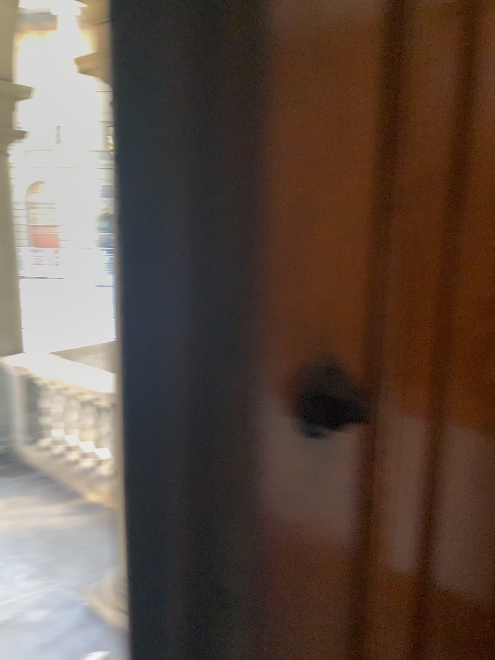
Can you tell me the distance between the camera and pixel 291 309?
36 centimetres

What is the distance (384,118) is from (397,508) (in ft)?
1.33

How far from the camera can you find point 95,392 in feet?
15.8

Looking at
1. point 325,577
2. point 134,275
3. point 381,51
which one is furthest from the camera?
point 325,577

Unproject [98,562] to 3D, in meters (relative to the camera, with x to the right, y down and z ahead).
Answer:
(-1.01, 1.62, 3.72)

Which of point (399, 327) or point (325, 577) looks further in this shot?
point (399, 327)

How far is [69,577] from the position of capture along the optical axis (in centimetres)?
356

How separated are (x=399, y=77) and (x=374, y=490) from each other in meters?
0.33

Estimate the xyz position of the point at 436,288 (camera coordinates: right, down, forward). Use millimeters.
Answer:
(200, -36, 581)

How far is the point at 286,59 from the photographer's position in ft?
1.05

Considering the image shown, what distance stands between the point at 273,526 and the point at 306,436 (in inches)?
2.6

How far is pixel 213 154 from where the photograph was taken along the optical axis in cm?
32

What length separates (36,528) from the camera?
4.13 metres

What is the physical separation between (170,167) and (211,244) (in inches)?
2.0

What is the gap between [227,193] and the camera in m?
0.31

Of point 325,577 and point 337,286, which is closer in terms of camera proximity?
point 337,286

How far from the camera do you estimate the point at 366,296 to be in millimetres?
433

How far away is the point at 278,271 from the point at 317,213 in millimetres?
54

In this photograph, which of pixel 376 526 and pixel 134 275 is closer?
pixel 134 275

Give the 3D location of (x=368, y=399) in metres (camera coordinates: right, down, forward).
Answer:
(0.10, 0.06, 0.44)

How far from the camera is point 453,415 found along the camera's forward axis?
0.71 metres

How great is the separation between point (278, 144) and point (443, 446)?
521 mm

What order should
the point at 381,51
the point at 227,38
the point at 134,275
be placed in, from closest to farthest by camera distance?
the point at 227,38 < the point at 134,275 < the point at 381,51
